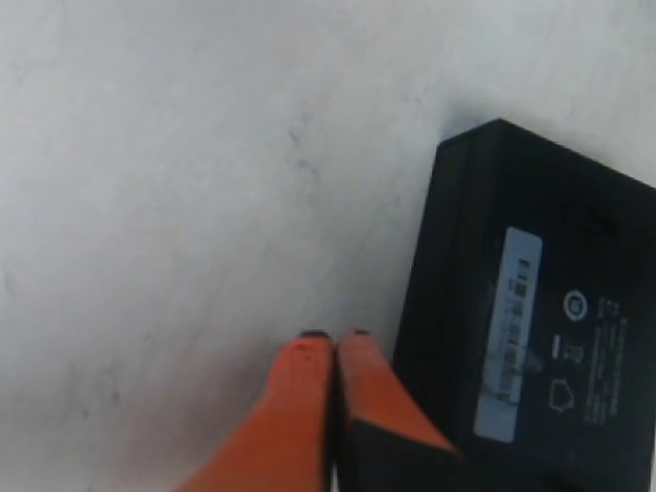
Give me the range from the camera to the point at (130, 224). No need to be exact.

12 centimetres

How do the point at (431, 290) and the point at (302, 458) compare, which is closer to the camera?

the point at (302, 458)

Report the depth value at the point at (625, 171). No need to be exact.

17 centimetres

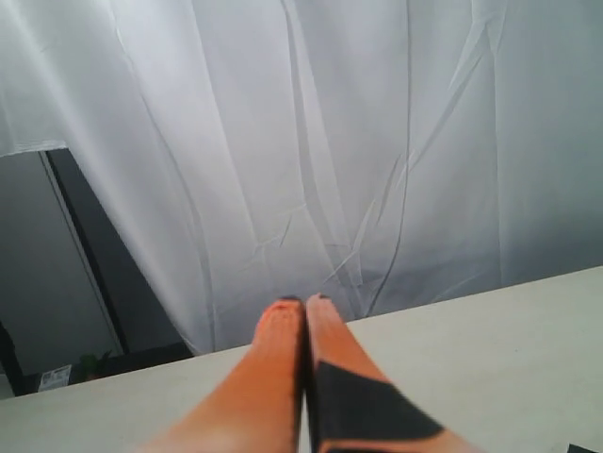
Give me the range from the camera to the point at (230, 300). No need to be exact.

79 centimetres

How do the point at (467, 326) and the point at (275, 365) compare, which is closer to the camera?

the point at (275, 365)

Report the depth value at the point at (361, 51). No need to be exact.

66 centimetres

